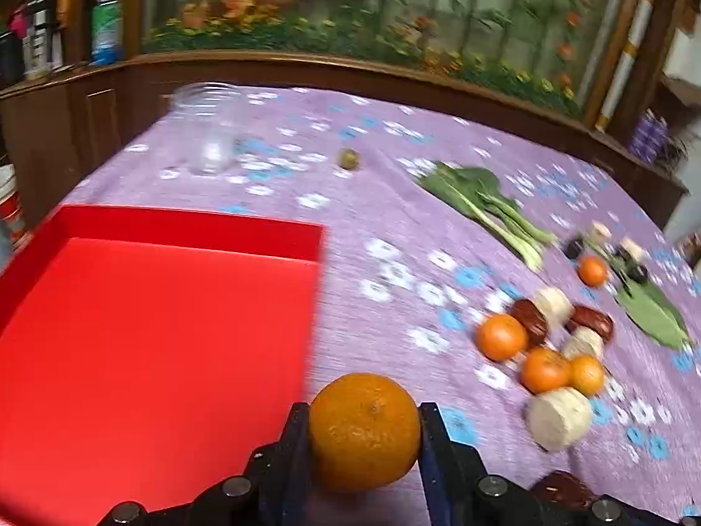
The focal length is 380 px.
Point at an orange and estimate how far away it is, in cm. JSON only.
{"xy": [365, 431], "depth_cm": 10.0}
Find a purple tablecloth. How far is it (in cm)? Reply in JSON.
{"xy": [397, 245], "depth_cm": 32.2}
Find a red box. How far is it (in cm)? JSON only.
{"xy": [120, 356], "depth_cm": 19.5}
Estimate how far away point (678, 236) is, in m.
1.295
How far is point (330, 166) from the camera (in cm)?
40.9
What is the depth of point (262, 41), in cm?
102.5
